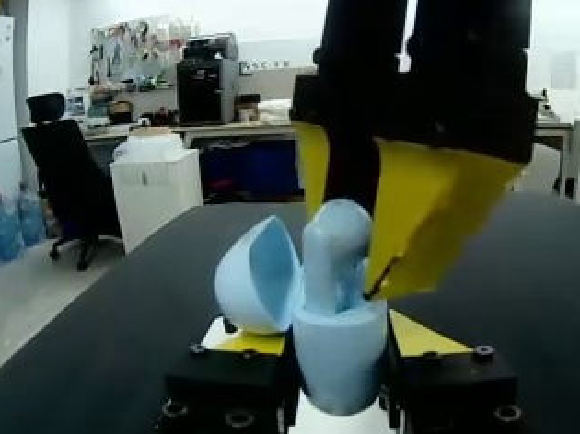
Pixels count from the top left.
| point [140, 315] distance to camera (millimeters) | 353 |
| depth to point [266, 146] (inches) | 112 |
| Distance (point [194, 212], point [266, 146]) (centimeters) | 223 |
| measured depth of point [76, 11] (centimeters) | 307 |
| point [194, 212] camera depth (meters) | 0.67 |
